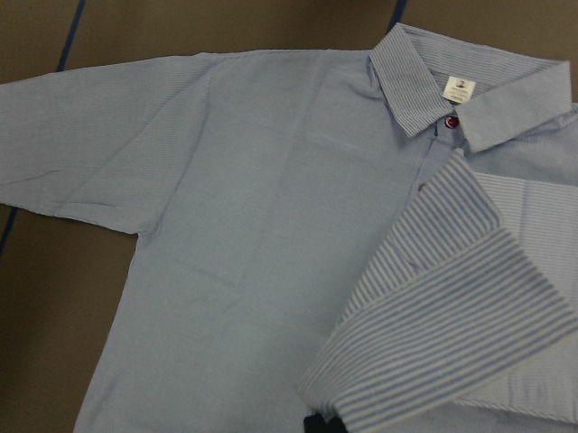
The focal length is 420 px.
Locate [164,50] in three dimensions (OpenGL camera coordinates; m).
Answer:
(-0.151, 0.198, -0.502)

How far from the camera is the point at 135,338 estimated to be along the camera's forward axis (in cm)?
47.2

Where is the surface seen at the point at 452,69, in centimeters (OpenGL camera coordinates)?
(16.2, 14.6, -41.5)

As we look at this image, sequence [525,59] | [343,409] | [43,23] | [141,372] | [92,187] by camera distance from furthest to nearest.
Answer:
[43,23] > [92,187] > [141,372] > [525,59] > [343,409]

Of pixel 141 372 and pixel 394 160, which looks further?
pixel 141 372

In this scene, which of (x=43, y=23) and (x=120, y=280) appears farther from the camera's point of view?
(x=43, y=23)

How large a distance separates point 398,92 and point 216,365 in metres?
0.344

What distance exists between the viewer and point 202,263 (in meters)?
0.456

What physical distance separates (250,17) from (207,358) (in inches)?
15.13

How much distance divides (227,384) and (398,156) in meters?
0.297

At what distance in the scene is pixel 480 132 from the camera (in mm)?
392

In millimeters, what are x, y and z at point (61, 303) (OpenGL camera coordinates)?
(-276, -107, -504)

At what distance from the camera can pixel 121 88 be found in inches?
20.02

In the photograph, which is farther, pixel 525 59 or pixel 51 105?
pixel 51 105

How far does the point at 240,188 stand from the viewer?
458 mm

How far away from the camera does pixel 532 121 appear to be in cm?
38.4

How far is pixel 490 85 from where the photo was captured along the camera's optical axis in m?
0.404

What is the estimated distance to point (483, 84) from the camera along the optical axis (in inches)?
16.00

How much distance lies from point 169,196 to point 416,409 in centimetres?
38.0

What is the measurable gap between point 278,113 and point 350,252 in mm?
170

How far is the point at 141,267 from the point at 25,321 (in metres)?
0.176

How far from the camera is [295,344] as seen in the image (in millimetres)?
424

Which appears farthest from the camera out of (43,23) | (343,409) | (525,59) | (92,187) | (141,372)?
(43,23)
